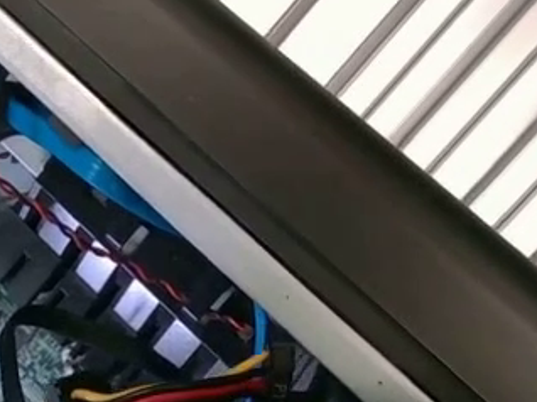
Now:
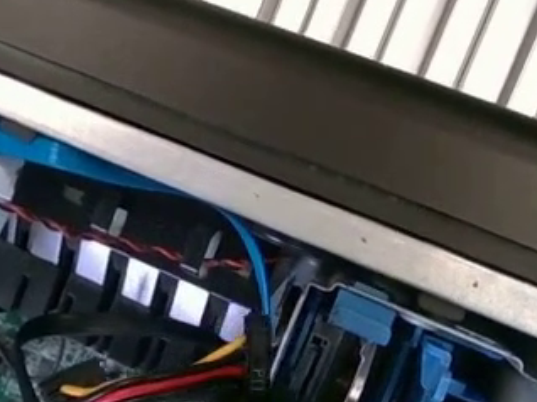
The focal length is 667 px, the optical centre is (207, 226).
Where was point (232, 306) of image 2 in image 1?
[219, 362]
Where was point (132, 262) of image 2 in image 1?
[135, 284]
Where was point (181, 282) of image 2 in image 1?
[177, 322]
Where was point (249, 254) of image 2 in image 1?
[255, 322]
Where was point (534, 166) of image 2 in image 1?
out of view
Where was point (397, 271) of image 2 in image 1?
out of view
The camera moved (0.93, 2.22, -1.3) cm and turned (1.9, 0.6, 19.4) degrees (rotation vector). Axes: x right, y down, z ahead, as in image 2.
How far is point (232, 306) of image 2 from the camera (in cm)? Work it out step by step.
Match in image 1: (219, 362)
Lens distortion: small
With the camera's turn undone = (219, 362) rotated by (-1.9, -0.6, -19.4) degrees = (261, 374)
Shift in y = 374 - 306 = 68 px
Pixels from centre = 374 - 226 = 148 px
Depth = (focal length × move down - pixels from centre × move ahead) / shift = (667 × 2.22 - 148 × (-1.3)) / 68 = (1480.74 - (-192.4)) / 68 = 1673.14 / 68 = 24.6 cm
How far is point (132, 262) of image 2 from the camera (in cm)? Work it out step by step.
Match in image 1: (135, 284)
Lens distortion: small
With the camera's turn undone = (135, 284) rotated by (-1.9, -0.6, -19.4) degrees = (155, 328)
Shift in y = 328 - 262 = 66 px
Pixels from centre = 328 - 226 = 102 px
Depth = (focal length × move down - pixels from centre × move ahead) / shift = (667 × 2.22 - 102 × (-1.3)) / 66 = (1480.74 - (-132.6)) / 66 = 1613.34 / 66 = 24.4 cm
